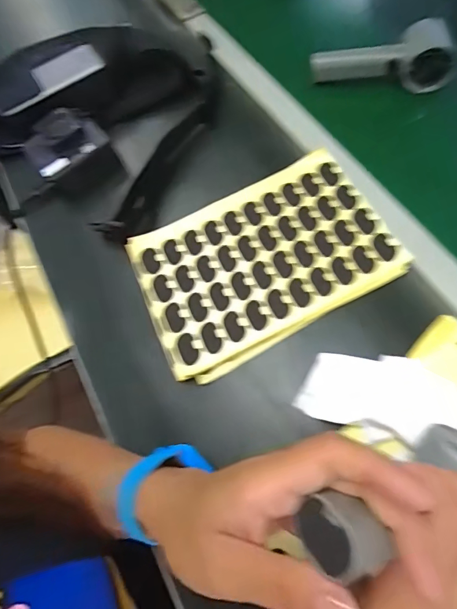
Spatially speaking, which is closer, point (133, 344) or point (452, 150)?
point (133, 344)

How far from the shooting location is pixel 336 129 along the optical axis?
19.88 inches

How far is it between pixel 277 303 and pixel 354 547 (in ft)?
0.696

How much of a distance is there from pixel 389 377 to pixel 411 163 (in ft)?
1.346

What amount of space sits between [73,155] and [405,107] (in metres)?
0.418

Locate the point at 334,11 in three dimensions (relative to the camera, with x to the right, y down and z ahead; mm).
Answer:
(213, -588, 691)

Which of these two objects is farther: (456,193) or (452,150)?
(456,193)

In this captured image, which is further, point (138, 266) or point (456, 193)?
point (456, 193)

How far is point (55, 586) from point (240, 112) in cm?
43.2

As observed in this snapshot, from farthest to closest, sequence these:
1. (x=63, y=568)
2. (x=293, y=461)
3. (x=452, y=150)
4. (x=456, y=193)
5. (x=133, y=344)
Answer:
(x=456, y=193)
(x=452, y=150)
(x=133, y=344)
(x=63, y=568)
(x=293, y=461)

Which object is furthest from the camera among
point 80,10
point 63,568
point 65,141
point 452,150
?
point 80,10

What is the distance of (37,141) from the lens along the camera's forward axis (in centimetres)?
43.4

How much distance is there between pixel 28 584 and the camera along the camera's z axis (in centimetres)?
21.9

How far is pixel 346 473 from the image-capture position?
0.164 meters

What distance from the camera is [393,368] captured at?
0.304m

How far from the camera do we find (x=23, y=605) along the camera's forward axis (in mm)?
211

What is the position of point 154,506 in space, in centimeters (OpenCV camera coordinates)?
(-3.8, 10.8, 23.1)

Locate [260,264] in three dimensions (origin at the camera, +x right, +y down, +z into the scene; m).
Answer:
(0.033, -0.042, 0.362)

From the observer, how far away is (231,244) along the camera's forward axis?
376mm

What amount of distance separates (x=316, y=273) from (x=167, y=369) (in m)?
0.159

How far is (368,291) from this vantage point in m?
0.337

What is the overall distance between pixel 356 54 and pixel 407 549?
0.458 m

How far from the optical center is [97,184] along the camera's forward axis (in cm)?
45.3
